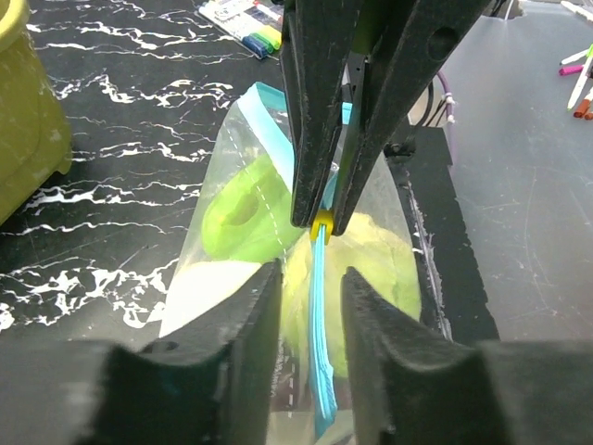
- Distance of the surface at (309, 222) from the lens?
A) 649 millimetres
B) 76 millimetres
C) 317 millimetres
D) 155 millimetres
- D
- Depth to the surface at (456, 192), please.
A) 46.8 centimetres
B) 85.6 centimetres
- A
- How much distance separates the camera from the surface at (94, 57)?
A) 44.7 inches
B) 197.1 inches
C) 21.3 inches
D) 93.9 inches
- C
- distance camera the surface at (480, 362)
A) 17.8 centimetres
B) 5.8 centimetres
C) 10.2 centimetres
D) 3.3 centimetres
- D
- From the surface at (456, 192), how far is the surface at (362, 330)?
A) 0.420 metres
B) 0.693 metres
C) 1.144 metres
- A
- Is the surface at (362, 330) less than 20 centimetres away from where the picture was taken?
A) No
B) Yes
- B
